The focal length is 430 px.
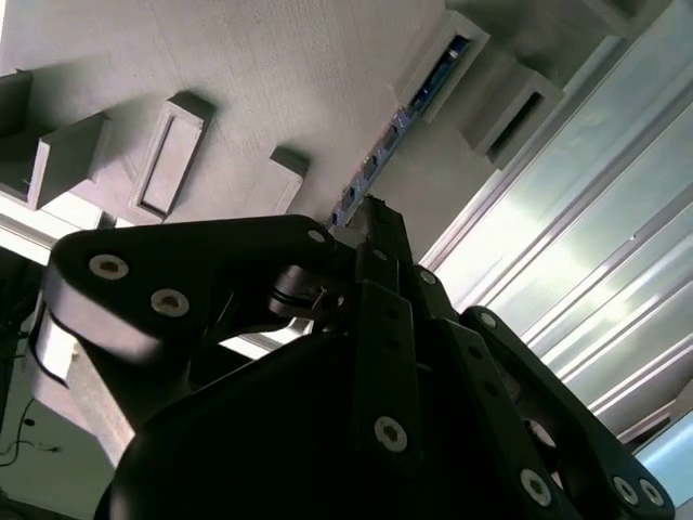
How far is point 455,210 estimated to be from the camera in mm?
206

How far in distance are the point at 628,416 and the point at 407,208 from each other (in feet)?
0.72

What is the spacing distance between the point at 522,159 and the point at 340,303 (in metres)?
0.13

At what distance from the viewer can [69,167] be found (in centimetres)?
18.0

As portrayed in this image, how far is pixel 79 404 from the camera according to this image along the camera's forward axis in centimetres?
7.6

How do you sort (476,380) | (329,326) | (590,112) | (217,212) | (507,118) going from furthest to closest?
(217,212), (590,112), (507,118), (329,326), (476,380)

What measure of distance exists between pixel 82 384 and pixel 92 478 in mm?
2006

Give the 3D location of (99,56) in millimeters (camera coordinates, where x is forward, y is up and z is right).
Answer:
(175, 82, -101)

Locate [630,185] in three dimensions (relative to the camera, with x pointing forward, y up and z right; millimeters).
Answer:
(200, 33, 134)

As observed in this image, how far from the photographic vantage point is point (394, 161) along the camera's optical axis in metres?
0.19

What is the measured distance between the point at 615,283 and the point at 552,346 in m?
0.05

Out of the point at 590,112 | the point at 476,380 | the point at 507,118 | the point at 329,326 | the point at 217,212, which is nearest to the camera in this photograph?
the point at 476,380

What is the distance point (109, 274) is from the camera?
0.247ft

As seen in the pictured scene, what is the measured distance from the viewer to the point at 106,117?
188 millimetres

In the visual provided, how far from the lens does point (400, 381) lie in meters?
0.08

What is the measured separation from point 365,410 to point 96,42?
0.18 metres

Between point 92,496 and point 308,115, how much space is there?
2108mm

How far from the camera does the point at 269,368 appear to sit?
0.253 ft

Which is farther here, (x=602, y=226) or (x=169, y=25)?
(x=602, y=226)

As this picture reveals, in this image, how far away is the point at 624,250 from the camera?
21.8 cm

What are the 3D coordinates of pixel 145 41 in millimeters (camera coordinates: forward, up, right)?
(171, 86, -80)

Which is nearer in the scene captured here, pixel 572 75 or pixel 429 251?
pixel 572 75

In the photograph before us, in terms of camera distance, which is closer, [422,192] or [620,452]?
[620,452]
